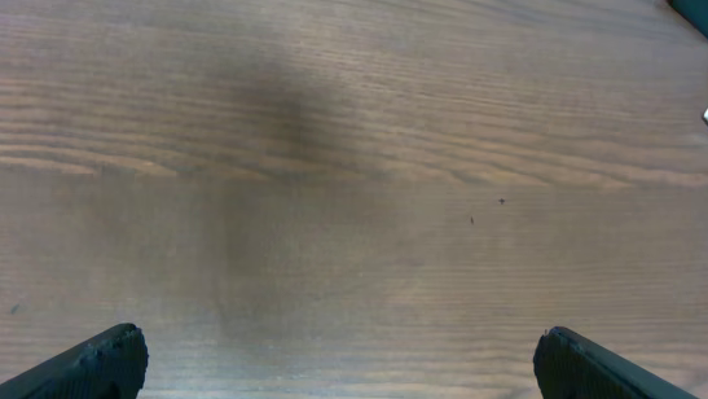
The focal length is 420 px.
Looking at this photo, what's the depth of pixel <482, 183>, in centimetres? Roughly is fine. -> 40 cm.
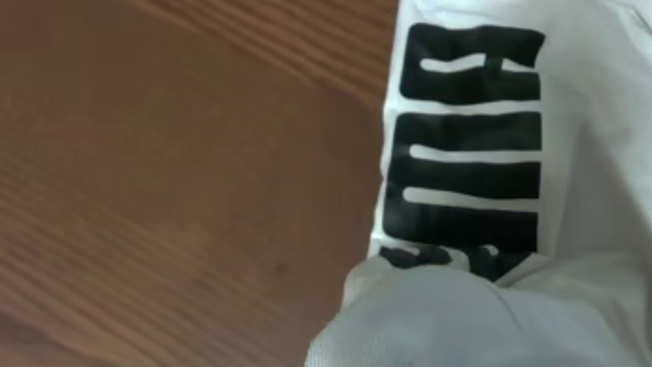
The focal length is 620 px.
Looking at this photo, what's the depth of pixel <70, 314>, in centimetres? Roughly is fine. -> 35 cm.
